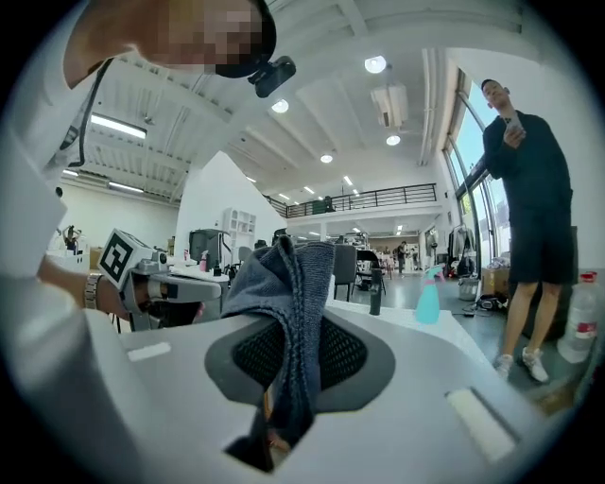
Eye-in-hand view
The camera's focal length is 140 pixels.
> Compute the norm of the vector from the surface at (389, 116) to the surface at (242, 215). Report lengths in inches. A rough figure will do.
approx 221 inches
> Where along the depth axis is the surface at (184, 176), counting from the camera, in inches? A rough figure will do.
About 113 inches from the camera.
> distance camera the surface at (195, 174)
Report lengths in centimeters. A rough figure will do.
Around 254 centimeters.
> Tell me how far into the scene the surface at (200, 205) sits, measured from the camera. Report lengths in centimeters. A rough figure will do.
The depth is 288 centimeters.
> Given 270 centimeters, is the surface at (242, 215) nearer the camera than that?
No
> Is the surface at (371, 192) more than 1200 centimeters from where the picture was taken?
No
